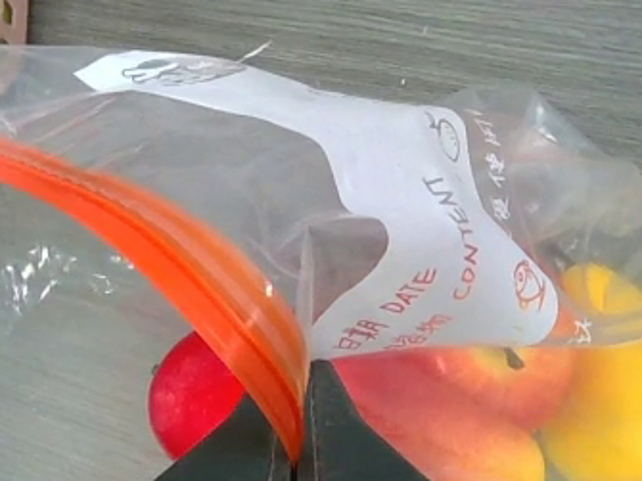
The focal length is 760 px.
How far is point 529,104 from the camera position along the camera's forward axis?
34.9 centimetres

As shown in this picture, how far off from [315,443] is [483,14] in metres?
0.31

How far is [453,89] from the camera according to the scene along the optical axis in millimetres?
361

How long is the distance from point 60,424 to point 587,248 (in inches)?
10.80

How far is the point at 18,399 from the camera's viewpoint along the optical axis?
39.7 cm

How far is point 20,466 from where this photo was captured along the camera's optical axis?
15.32 inches

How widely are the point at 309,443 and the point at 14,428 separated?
346mm

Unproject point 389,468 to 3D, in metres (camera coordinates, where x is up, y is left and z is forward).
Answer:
(-0.027, -0.008, 0.088)

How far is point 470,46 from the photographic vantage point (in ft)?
1.19

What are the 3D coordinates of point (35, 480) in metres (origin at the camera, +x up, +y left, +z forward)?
(-0.126, 0.150, 0.385)

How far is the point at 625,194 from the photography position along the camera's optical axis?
1.073ft

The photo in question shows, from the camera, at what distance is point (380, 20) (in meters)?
0.38

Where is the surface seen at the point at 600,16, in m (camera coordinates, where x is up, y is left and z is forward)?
(0.101, -0.127, 0.348)

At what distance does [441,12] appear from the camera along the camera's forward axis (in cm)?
37.0

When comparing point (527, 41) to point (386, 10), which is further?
point (386, 10)

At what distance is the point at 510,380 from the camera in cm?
25.3

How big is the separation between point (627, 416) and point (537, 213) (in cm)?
10.1

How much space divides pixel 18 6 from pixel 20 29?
1.2 centimetres

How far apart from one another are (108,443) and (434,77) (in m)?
0.24
